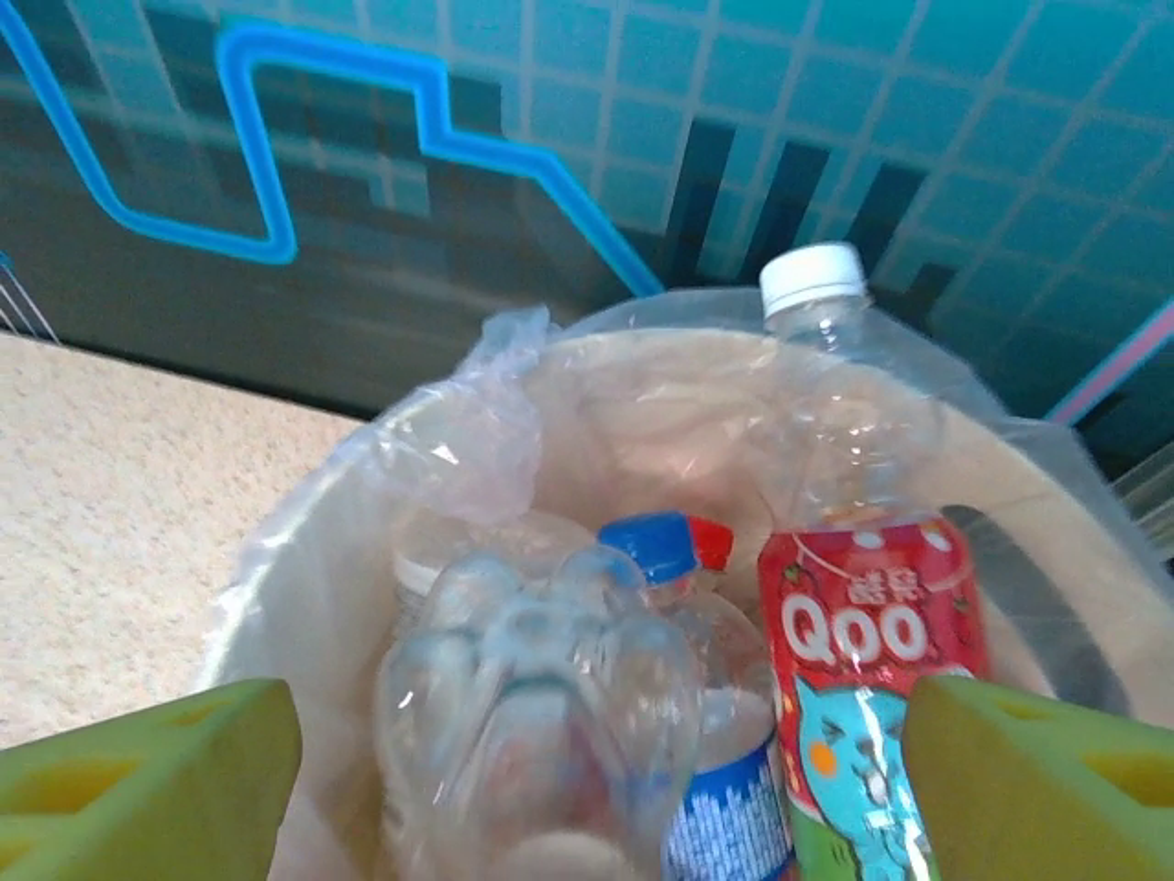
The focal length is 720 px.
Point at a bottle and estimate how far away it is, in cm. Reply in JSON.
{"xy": [866, 573], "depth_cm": 18.9}
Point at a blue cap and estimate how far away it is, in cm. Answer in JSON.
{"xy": [657, 540], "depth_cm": 22.9}
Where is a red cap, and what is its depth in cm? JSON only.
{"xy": [716, 549], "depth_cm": 28.5}
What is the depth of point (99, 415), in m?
0.540
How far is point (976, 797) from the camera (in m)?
0.078
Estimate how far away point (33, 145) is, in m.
0.414
